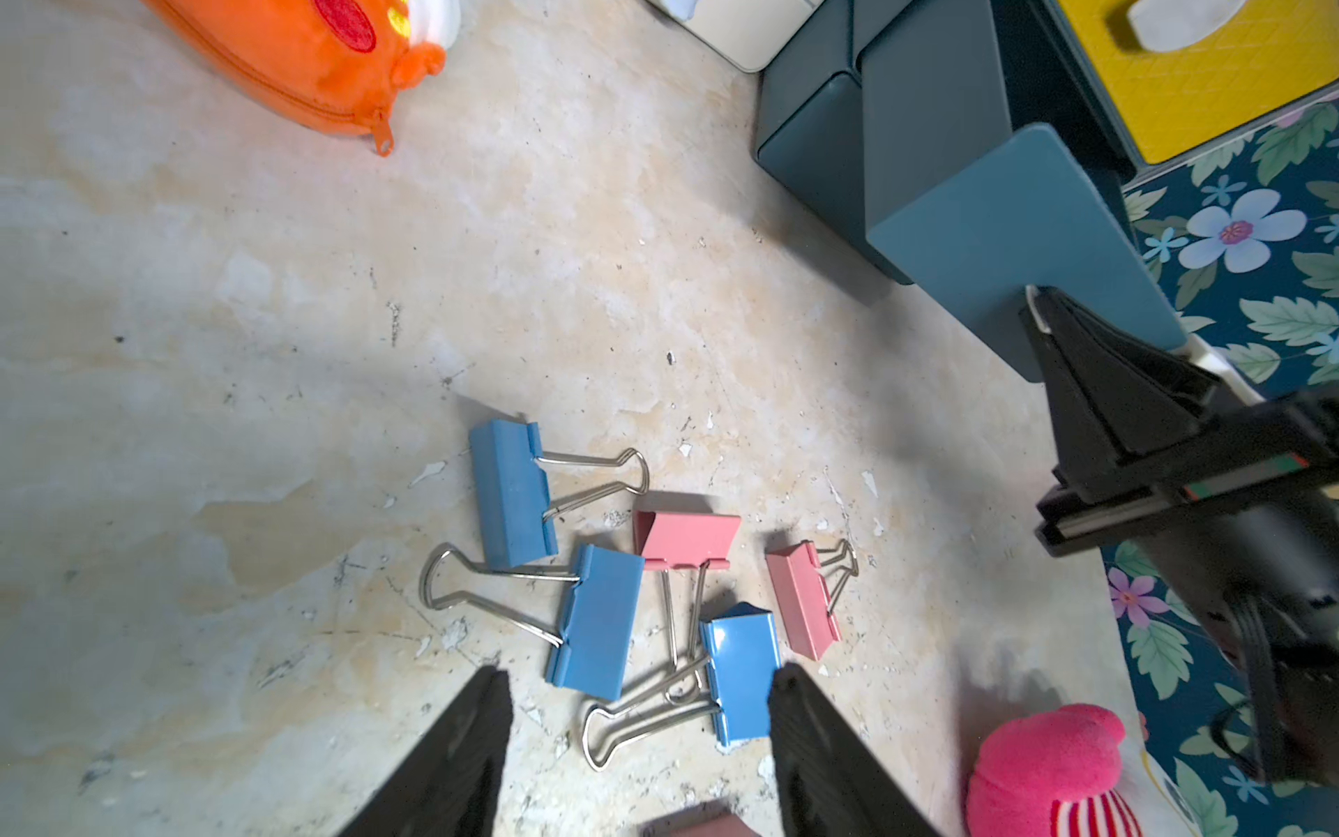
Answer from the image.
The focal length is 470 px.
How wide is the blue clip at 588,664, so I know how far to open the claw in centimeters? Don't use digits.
Three centimetres.
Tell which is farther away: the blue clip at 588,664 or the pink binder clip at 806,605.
The pink binder clip.
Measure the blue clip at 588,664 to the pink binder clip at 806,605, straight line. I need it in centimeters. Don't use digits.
Twelve centimetres.
